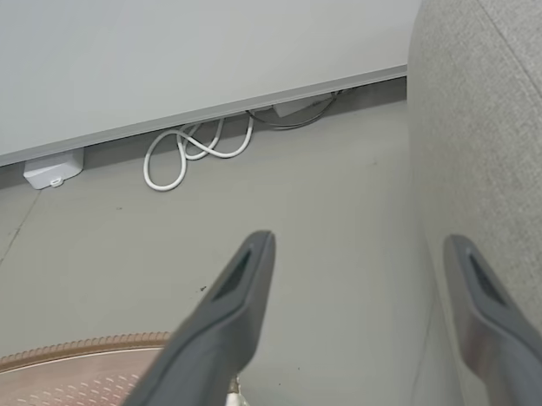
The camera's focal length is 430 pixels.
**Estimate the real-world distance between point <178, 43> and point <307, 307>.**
Looks like 420 millimeters.

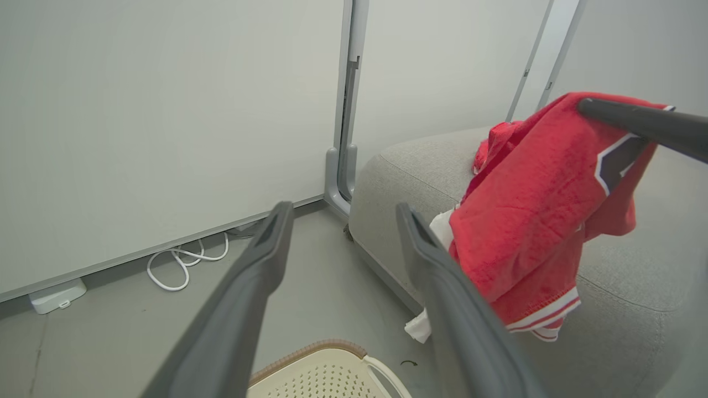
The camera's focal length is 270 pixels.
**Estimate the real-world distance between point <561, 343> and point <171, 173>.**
Looks like 735 millimeters.

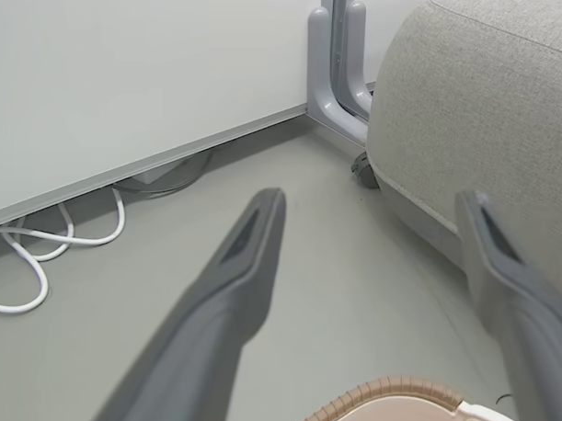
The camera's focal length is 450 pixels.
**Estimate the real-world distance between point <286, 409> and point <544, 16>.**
Looks like 450 millimeters.

